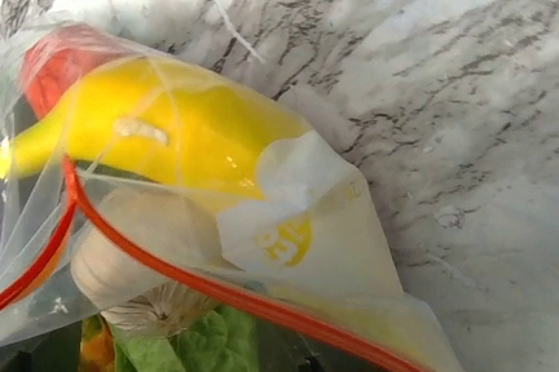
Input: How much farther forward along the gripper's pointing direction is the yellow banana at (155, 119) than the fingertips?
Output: 5.4 cm or so.
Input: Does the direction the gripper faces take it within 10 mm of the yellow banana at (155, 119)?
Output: no
